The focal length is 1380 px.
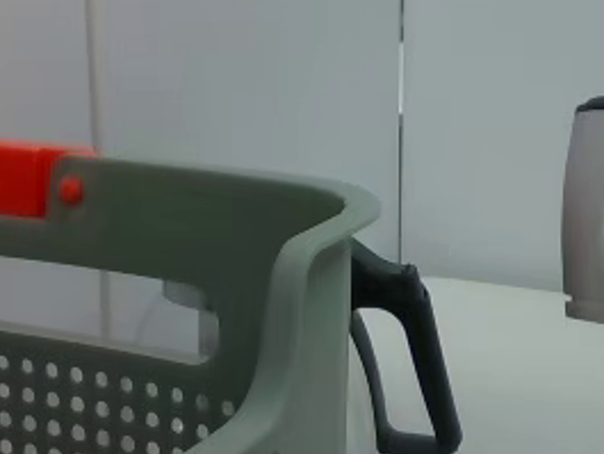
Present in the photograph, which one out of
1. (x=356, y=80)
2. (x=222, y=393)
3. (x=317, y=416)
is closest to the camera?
(x=317, y=416)

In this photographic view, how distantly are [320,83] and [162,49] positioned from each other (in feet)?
0.612

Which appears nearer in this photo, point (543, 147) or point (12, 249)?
point (12, 249)

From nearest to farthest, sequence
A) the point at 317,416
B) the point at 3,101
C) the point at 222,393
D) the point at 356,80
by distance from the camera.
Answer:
1. the point at 317,416
2. the point at 222,393
3. the point at 3,101
4. the point at 356,80

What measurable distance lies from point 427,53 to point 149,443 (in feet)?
1.884

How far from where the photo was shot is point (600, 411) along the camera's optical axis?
727 mm

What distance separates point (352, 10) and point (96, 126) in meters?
0.291

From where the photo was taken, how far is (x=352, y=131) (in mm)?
916

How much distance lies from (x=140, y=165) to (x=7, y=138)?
0.187 metres

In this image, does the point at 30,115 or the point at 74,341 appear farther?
the point at 30,115

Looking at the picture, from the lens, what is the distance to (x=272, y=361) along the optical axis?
32.4cm

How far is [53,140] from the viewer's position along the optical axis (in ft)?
2.060

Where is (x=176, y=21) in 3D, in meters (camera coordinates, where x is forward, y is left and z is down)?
(0.708, 0.063, -0.104)

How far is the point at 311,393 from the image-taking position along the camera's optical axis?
347mm

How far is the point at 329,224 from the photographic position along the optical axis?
0.349 meters

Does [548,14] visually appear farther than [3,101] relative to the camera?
Yes

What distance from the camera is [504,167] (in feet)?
3.157

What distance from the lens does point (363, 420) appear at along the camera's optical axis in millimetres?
638

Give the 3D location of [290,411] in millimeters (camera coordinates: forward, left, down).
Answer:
(329, 3, 44)

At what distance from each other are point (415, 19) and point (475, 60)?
52 mm

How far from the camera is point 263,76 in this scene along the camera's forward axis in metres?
0.798

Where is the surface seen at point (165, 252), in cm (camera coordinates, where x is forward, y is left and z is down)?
(43.3, 4.2, 0.8)

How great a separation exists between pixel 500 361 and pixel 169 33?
273 mm
